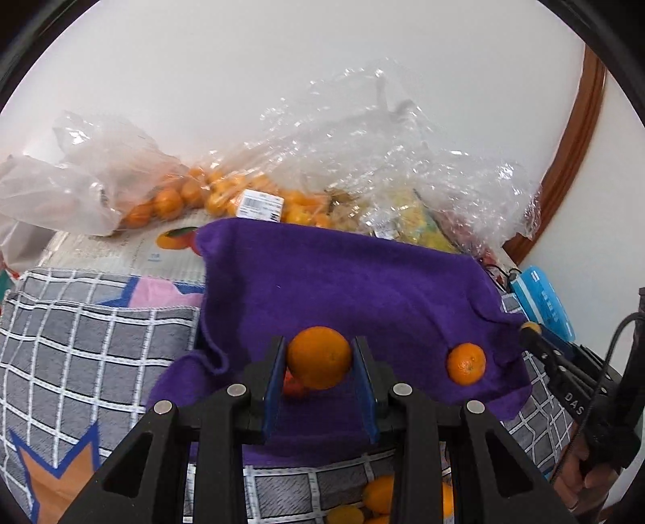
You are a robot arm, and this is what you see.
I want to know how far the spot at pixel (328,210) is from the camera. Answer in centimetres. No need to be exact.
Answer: About 31 centimetres.
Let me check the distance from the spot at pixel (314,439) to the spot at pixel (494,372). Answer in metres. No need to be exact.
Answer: Somewhere around 0.23 metres.
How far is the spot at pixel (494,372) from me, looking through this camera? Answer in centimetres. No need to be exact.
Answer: 22 centimetres.
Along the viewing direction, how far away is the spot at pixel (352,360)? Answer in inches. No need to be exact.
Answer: The camera is 4 inches from the spot at pixel (352,360).
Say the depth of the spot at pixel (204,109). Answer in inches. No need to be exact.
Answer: Looks like 10 inches.
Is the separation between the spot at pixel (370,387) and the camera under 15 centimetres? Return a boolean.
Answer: true
